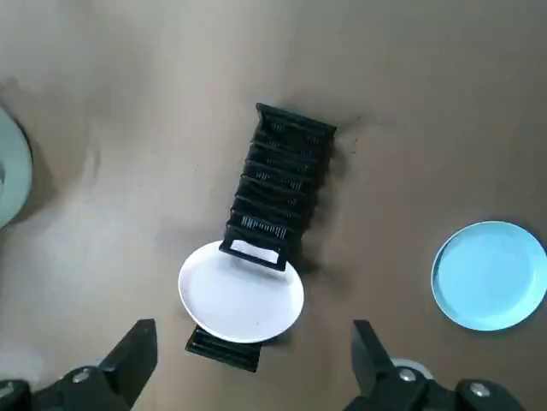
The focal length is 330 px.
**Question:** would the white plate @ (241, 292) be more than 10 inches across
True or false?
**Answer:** false

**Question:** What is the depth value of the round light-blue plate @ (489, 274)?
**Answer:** 21.6 inches

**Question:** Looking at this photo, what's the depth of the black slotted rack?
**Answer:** 20.2 inches

